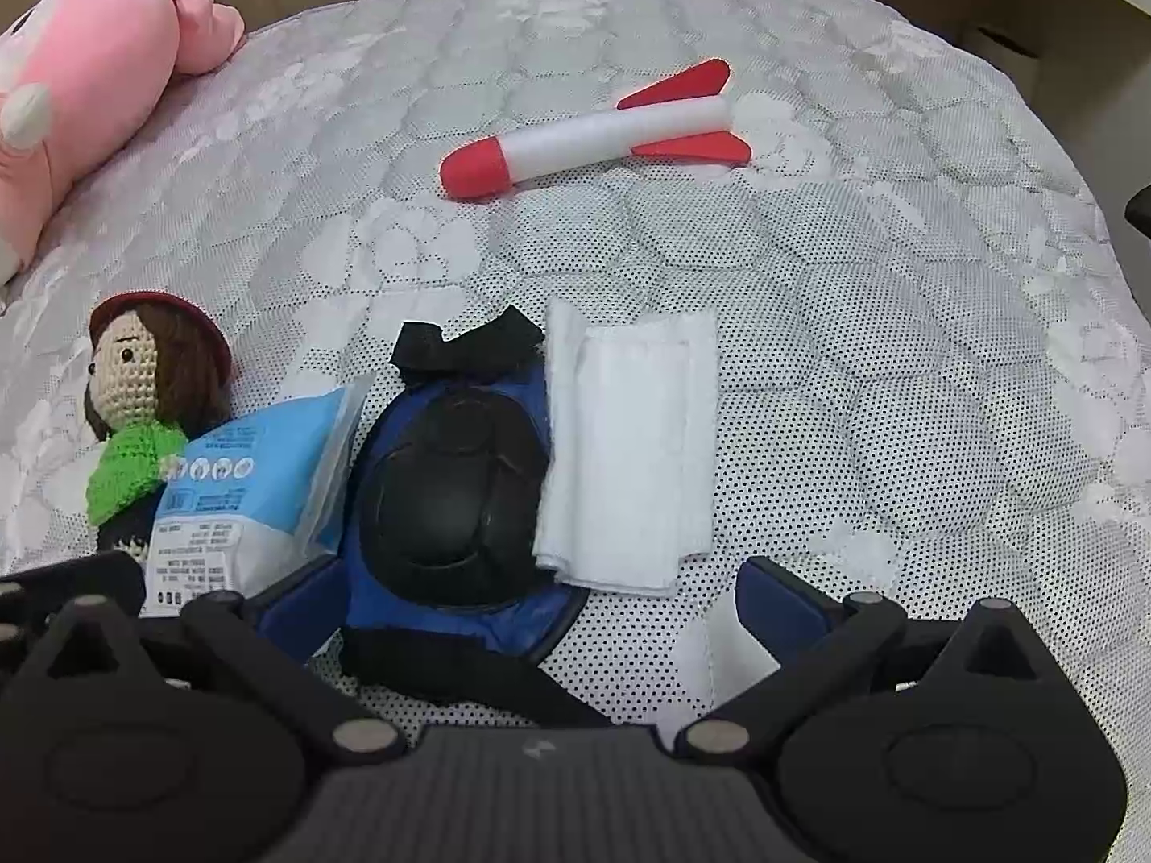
To be in the horizontal centre of the wrist-camera image, the crocheted doll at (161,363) would need to be nudged to the right.
Looking at the image, the white cloth at (627,504) is positioned relative to the crocheted doll in this vertical direction: down.
The crocheted doll, compared to the white cloth at (627,504), appears on the left side in the image.
